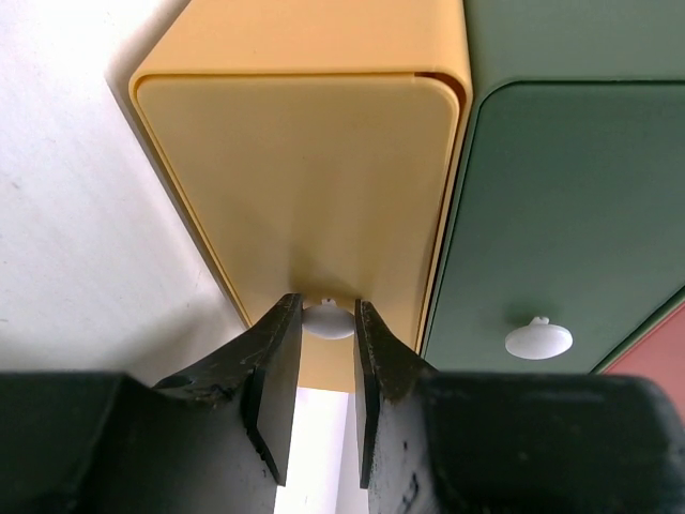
Input: Not the pixel distance, the real one: how far is the yellow bottom drawer at [310, 161] from the green drawer at [557, 215]? Tell me briefly.
Output: Close to 58 millimetres.
Input: Guess how far the yellow bottom drawer at [310, 161] is from the lens. Tell me briefly.
Output: It's roughly 91 millimetres from the lens.
Input: So how far away from us is the point at [390, 280] in this picture? Tell me briefly.
Output: 127 millimetres from the camera.
